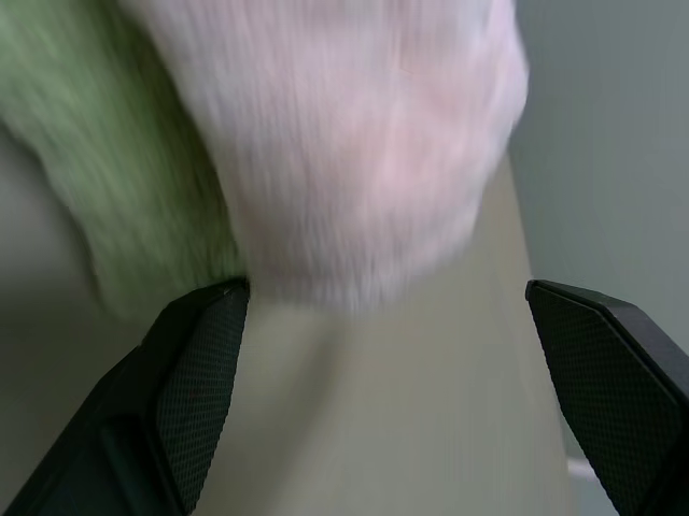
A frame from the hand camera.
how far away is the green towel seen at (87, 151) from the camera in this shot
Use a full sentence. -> The distance between the lens and the green towel seen at (87, 151) is 6.9 cm.
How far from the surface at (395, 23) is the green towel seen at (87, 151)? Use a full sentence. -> The surface at (395, 23) lies at a distance from the green towel seen at (87, 151) of about 5.6 cm.
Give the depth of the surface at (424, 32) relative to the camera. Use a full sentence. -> The depth of the surface at (424, 32) is 8.0 cm.
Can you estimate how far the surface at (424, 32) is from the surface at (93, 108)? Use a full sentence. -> The direct distance between the surface at (93, 108) and the surface at (424, 32) works out to 6.0 cm.
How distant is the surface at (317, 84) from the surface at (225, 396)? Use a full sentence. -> Taking depth into account, the surface at (225, 396) and the surface at (317, 84) are 6.0 cm apart.
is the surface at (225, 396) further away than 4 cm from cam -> yes
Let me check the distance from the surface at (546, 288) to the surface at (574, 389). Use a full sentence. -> Going straight from the surface at (546, 288) to the surface at (574, 389) covers 2.3 cm.
